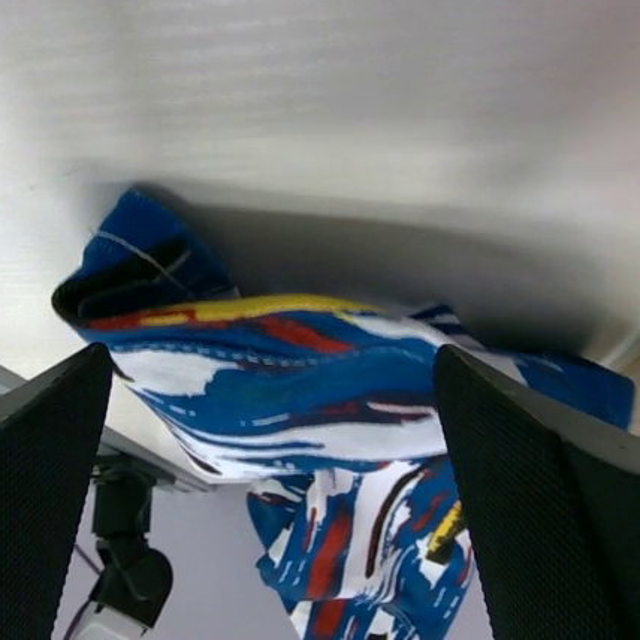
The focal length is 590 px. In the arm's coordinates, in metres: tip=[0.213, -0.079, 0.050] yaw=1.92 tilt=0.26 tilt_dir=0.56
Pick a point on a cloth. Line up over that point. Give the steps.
Cloth: pixel (299, 397)
Spot straight below the gripper: (266, 307)
Gap right in the image ≈ 0.009 m
Gap up in the image ≈ -0.040 m
Image right, in the arm's axes = (cos(yaw), sin(yaw)) = (cos(1.92), sin(1.92)) = (-0.342, 0.940)
Image up, in the arm's axes = (-sin(yaw), cos(yaw)) = (-0.940, -0.342)
Move = gap right * image right + gap up * image up = 0.009 * (-0.342, 0.940) + (-0.040) * (-0.940, -0.342) = (0.035, 0.022) m
New position = tip + move = (0.213, -0.079) + (0.035, 0.022) = (0.248, -0.057) m
Length of the move = sqrt(0.035^2 + 0.022^2) = 0.041 m
Lined up before moving (within 0.02 m)? 0.041 >= 0.02, so no
